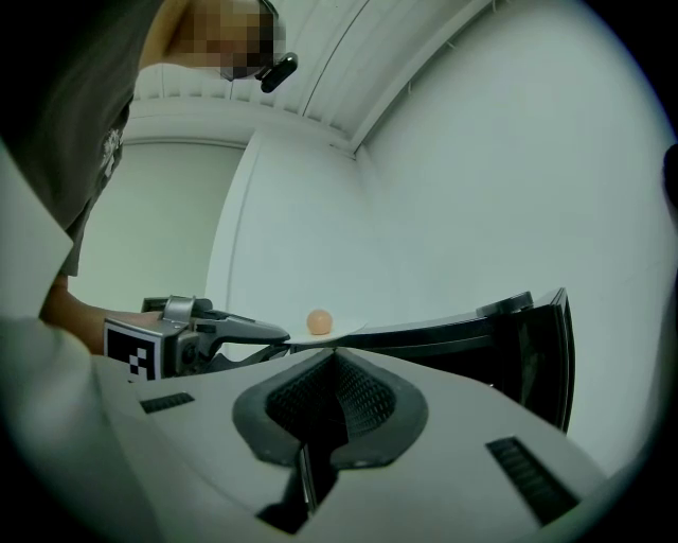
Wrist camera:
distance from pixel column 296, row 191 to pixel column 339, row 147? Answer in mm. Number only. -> 982
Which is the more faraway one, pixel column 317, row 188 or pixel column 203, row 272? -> pixel column 317, row 188
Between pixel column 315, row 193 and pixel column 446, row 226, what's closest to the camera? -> pixel column 446, row 226
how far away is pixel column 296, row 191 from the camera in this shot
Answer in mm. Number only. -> 998
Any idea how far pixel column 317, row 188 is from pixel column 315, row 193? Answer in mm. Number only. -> 67
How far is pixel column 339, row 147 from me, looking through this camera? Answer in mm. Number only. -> 1498
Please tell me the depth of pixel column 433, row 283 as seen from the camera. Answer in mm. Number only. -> 849
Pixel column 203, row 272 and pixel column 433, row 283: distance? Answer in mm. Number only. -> 1360
